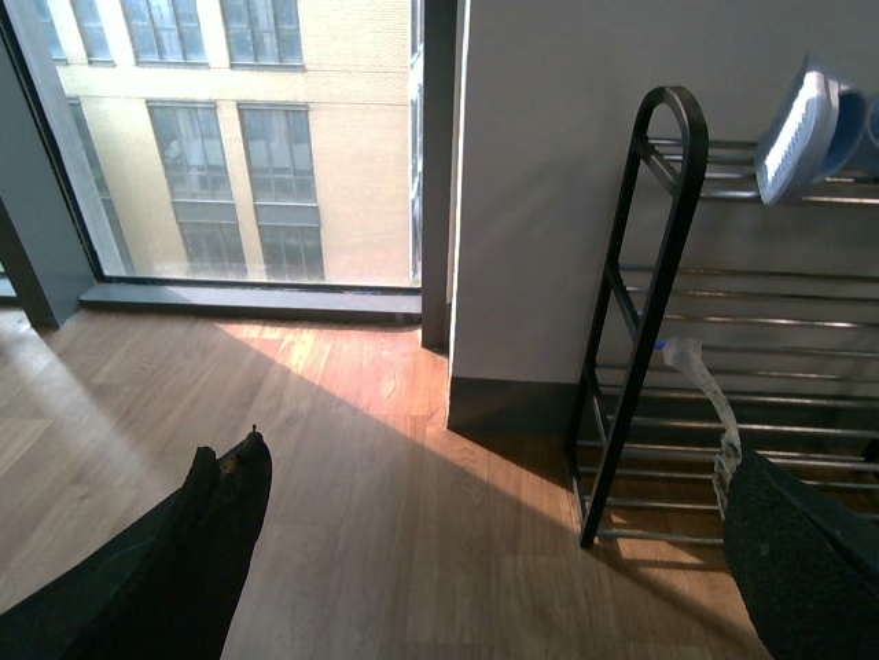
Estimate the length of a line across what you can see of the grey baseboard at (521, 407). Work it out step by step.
True size ≈ 17.5 cm
Edge pixels: (449, 403), (571, 411)
Size in the image = √((571 - 449)² + (411 - 403)²) = 122 px
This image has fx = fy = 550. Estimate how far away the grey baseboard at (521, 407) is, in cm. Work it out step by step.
Distance from the camera = focal length · true size / size in the image = 550 · 17.5 / 122 = 78.9 cm
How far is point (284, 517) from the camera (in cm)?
70.7
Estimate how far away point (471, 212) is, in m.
0.620
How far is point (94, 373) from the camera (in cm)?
97.4
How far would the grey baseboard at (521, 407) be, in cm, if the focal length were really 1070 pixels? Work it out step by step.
Distance from the camera = focal length · true size / size in the image = 1070 · 17.5 / 122 = 153.5 cm
